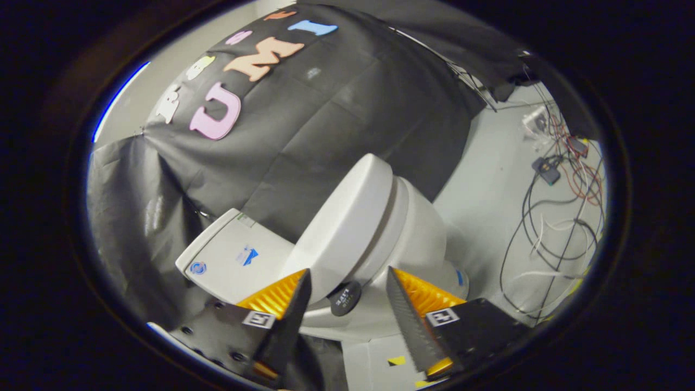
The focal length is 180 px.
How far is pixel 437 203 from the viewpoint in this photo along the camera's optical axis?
2.433 feet

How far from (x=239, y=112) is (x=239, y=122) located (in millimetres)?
57

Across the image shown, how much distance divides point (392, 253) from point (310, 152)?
60.6 centimetres

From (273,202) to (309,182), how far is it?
195 mm

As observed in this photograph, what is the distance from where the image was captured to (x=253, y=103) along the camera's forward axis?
1.882ft

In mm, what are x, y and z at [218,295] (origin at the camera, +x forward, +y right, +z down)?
(285, -337, 267)

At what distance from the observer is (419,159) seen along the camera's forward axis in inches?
27.65

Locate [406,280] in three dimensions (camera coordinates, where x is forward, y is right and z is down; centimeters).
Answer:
(12.9, 4.5, 7.4)

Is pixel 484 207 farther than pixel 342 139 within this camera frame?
No

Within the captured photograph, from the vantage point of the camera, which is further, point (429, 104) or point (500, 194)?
point (429, 104)

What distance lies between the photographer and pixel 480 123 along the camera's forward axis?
0.71 m

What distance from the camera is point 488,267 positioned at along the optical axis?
0.36 meters

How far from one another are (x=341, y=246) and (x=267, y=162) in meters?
0.66

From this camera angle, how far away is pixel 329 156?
0.68m

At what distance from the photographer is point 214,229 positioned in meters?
0.42

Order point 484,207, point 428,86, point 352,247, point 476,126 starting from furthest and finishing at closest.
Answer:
point 476,126 > point 428,86 > point 484,207 > point 352,247

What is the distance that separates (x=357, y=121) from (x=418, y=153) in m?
0.30

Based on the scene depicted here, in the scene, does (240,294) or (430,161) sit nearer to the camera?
(240,294)

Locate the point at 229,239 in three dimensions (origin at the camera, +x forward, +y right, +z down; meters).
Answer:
(0.435, -0.373, 0.129)

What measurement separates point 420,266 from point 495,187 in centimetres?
54.0

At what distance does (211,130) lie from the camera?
591 mm

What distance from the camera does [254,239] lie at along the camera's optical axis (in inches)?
19.70

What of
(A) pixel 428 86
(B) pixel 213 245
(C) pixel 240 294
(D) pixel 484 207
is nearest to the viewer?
(C) pixel 240 294
